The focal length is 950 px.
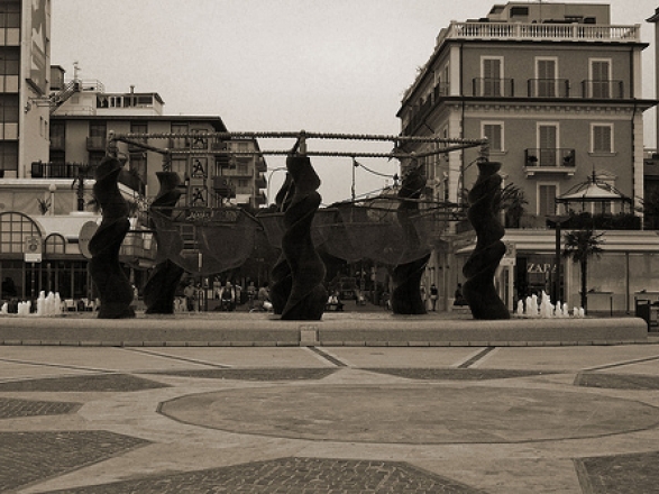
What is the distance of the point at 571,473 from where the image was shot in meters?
8.03

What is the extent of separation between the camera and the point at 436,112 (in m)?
59.8

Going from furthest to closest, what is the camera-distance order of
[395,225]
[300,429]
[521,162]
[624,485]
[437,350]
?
[521,162]
[395,225]
[437,350]
[300,429]
[624,485]

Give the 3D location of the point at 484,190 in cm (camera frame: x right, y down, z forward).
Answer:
(411, -150, 2521)

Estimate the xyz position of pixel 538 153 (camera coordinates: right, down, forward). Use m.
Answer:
(12.37, -5.55, 56.39)

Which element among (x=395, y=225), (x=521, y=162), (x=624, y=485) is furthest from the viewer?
(x=521, y=162)

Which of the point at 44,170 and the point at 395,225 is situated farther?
the point at 44,170

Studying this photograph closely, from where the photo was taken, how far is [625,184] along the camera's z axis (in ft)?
187

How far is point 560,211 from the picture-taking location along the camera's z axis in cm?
5299

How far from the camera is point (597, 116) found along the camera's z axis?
5692cm

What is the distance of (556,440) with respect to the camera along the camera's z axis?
962 cm

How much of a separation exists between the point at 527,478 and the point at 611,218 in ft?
143

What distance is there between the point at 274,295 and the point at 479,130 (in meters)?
32.1

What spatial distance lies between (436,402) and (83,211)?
44220 mm

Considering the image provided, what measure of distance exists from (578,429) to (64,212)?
50.0m

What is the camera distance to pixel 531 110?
5651 centimetres

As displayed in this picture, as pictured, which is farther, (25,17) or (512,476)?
(25,17)

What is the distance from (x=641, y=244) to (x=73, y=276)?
92.8 feet

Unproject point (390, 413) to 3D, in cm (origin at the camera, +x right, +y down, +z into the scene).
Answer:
(72, 198, 1128)

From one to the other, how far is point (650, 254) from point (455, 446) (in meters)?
42.4

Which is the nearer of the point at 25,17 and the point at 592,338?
the point at 592,338

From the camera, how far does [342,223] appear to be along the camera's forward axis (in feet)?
83.6

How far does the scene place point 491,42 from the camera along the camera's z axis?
56.4 meters
